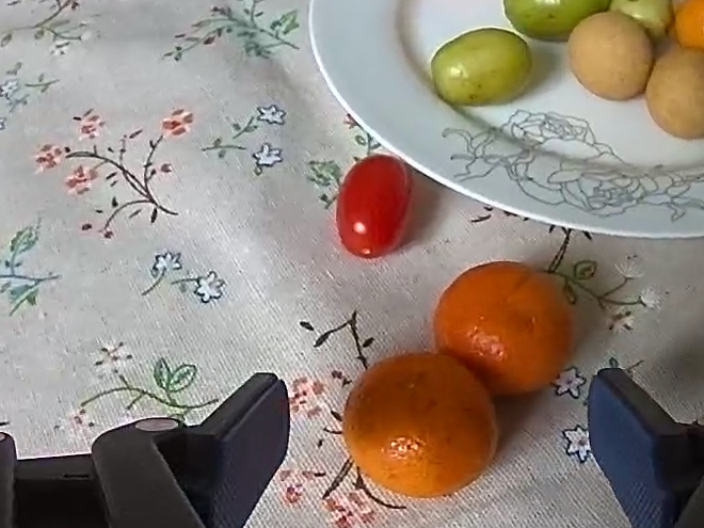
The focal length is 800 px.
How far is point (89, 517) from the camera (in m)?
0.084
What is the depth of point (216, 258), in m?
0.214
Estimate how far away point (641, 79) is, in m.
0.248
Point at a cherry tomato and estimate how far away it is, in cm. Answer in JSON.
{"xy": [373, 203], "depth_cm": 21.2}
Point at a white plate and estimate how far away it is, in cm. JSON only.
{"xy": [575, 159], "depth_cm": 23.9}
